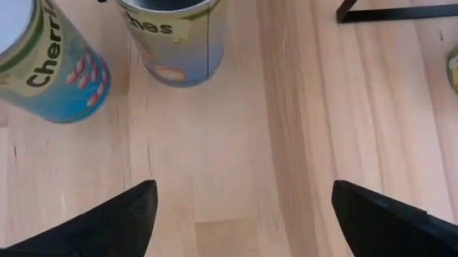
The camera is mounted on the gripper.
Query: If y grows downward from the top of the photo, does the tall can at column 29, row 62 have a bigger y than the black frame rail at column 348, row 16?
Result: Yes.
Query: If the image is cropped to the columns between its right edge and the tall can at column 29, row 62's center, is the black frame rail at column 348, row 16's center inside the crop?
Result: Yes.
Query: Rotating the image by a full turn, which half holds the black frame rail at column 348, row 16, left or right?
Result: Right.
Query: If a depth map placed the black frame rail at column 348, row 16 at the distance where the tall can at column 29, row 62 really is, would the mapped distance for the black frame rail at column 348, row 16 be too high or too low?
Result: Too low.
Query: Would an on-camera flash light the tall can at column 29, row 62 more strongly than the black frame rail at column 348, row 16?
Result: Yes.
